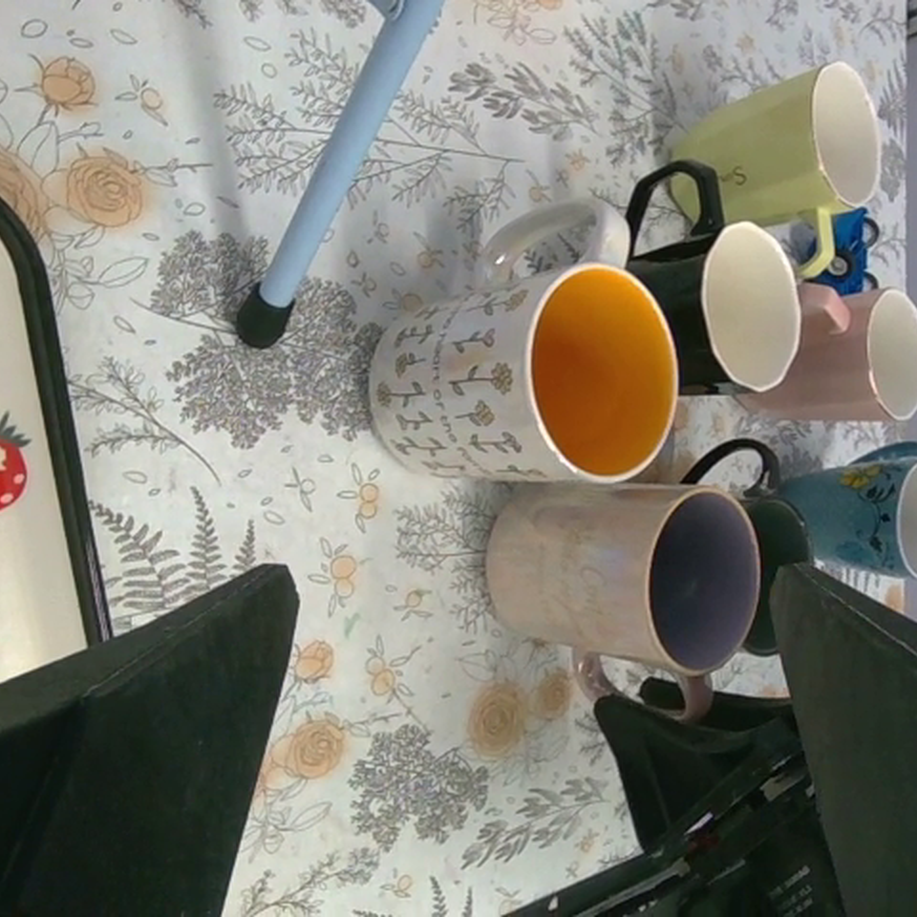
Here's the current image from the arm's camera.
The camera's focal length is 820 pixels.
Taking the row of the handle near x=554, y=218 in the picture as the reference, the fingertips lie below it.
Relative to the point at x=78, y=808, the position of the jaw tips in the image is higher.
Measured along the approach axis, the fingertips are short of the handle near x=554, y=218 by 9.7 inches.
